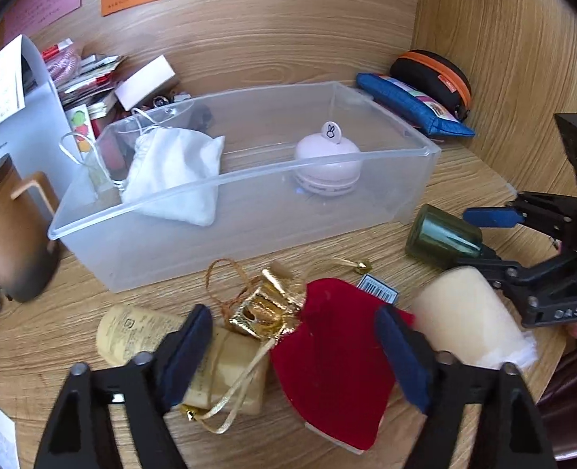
Is a pink round case in the frame? Yes
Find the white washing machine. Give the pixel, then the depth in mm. No white washing machine in view
At which pixel can you see the white pouch, and how far away, in mm? (174,175), 181 mm
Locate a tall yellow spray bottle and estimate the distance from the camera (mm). Not found
